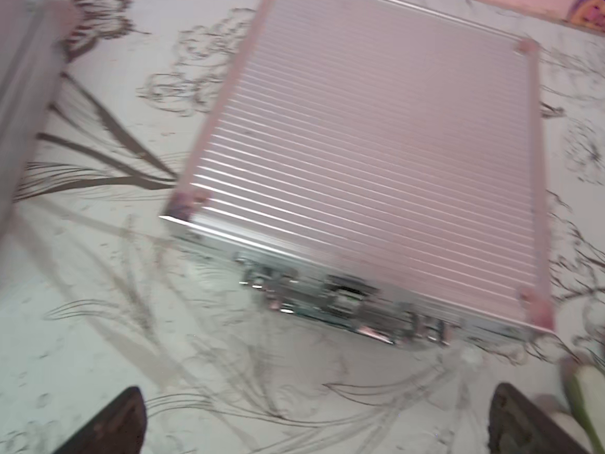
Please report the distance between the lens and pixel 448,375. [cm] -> Roughly 22.4 cm.
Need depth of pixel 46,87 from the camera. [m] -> Roughly 0.262 m.
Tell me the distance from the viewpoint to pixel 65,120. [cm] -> Roughly 26.4 cm.
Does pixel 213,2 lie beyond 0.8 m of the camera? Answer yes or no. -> No.
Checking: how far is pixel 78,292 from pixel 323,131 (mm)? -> Roughly 174 mm.
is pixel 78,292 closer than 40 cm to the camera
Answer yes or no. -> Yes.
